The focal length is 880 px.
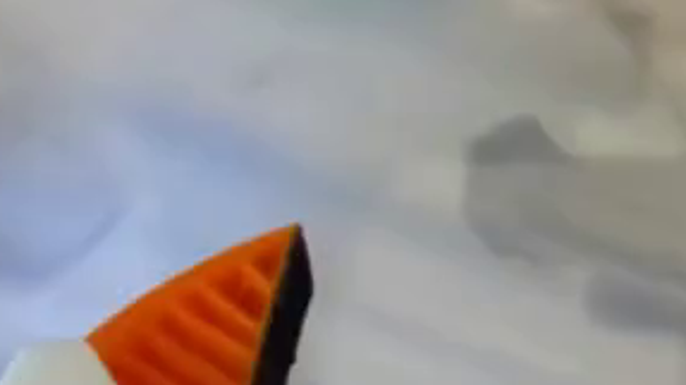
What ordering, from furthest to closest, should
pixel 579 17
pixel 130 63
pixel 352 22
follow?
1. pixel 130 63
2. pixel 352 22
3. pixel 579 17

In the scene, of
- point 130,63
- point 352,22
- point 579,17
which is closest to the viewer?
point 579,17

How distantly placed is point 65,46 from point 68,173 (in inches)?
2.27

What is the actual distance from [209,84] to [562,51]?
0.155m

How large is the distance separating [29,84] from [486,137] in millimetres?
209

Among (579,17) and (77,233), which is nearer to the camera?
(579,17)

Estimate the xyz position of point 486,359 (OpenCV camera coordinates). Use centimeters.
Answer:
(6.5, 7.6, 38.9)

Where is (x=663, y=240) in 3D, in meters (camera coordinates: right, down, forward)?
(0.134, 0.020, 0.352)

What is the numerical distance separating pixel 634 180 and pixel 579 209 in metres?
0.026

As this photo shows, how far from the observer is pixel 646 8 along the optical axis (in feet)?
1.101

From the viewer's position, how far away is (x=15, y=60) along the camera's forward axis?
430mm

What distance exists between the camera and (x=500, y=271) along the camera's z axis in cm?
37.8

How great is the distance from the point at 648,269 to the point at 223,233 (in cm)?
19.2

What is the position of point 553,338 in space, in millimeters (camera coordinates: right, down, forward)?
(93, 65, 377)

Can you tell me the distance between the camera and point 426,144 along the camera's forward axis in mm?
377

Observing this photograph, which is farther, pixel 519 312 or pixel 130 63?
pixel 130 63

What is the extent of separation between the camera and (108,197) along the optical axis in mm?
430

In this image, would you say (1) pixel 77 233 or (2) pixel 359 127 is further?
(1) pixel 77 233

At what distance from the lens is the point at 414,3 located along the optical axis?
0.366m

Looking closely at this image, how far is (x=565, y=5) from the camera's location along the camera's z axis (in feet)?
1.134

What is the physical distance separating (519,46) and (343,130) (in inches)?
3.36

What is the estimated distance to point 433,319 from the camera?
1.289 ft

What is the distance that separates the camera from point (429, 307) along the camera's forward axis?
1.288 feet
